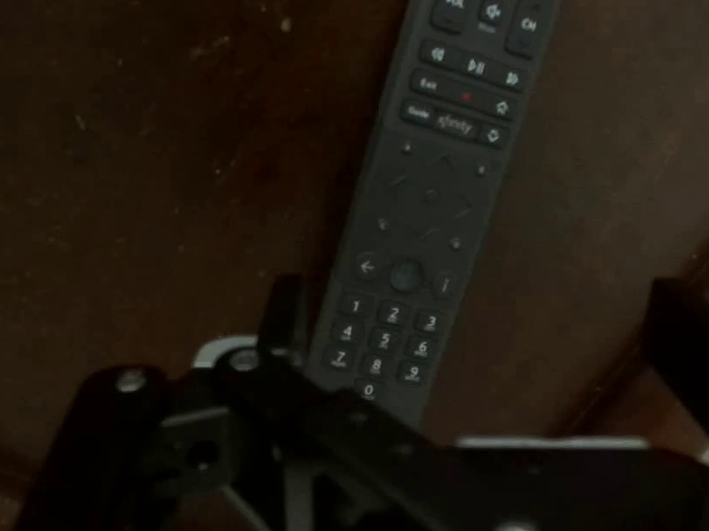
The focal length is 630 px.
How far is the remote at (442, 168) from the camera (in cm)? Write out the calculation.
Actual size ≈ 4.4 cm
Edge pixels: (367, 147), (500, 185)
Apparent size = √((500 - 367)² + (185 - 147)²) = 138 px
Distance from the camera = focal length × actual size / apparent size = 630 × 4.4 / 138 = 20.1 cm
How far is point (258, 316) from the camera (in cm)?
22.5
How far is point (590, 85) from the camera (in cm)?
21.8
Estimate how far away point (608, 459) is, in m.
0.093
